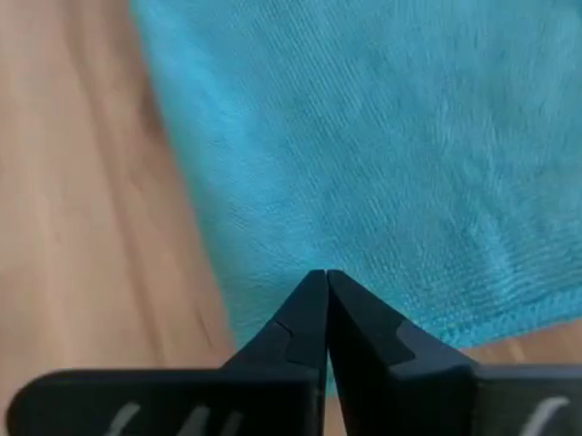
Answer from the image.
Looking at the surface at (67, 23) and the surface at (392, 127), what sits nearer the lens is the surface at (392, 127).
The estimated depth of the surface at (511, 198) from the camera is 11.3 cm.
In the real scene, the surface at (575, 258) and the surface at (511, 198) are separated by 2.3 cm, point to point.
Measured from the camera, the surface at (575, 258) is 10.6 cm away.
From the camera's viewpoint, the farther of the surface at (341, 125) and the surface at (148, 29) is the surface at (148, 29).
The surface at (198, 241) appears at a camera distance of 13.7 cm.
